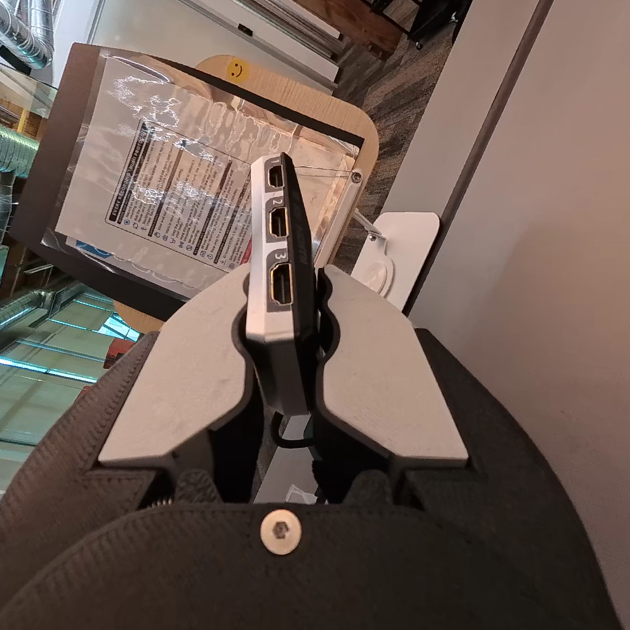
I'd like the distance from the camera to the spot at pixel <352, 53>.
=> about 364 centimetres
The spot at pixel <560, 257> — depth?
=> about 30 centimetres
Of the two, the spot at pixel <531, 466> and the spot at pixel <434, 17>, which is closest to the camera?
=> the spot at pixel <531, 466>
